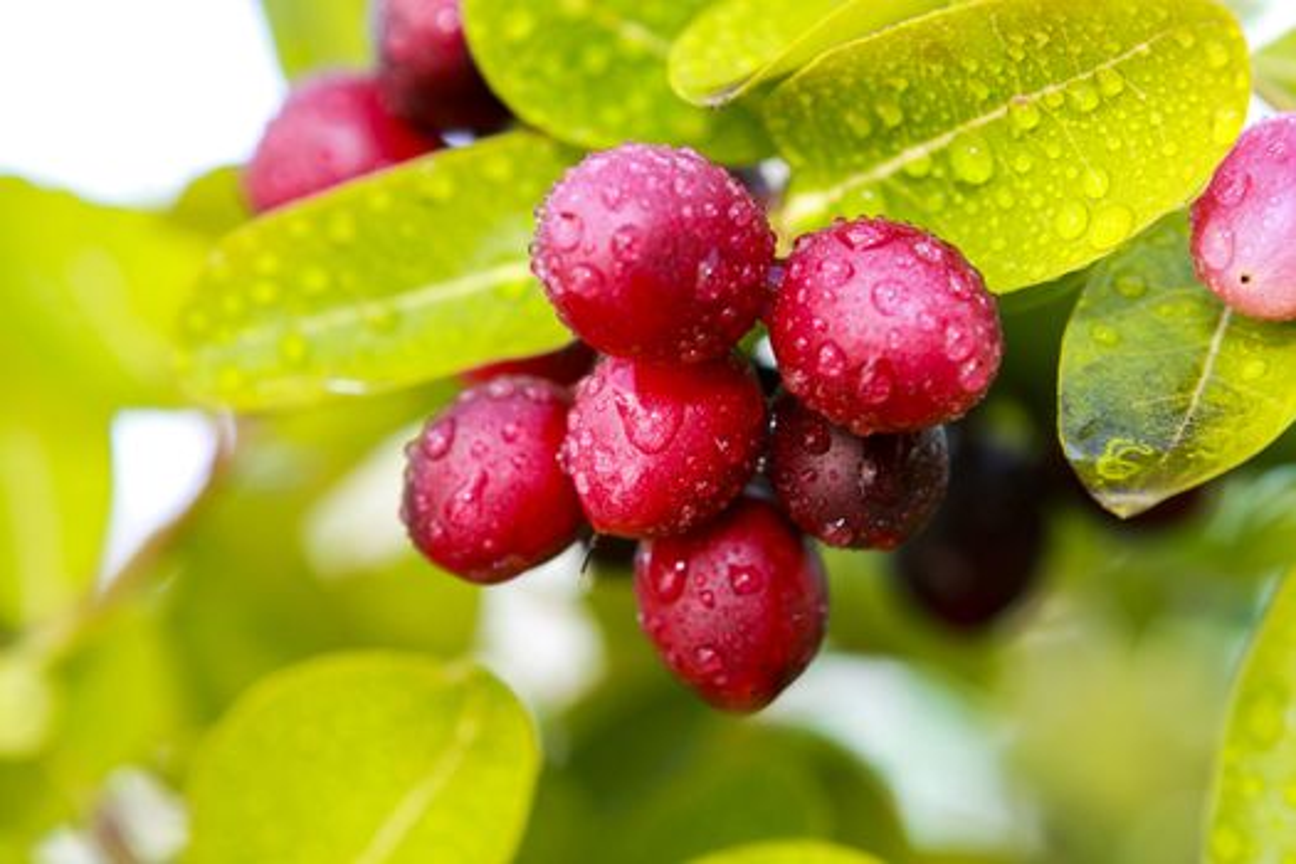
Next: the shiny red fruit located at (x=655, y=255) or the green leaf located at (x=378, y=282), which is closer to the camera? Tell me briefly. I'd say the shiny red fruit.
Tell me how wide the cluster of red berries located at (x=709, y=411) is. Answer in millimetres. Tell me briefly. Roughly 49 mm.
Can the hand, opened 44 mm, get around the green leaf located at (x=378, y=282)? Yep.
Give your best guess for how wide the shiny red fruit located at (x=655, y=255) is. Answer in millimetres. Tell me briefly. It measures about 18 mm.
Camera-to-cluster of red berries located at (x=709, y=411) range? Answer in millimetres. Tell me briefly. Estimated at 222 mm.
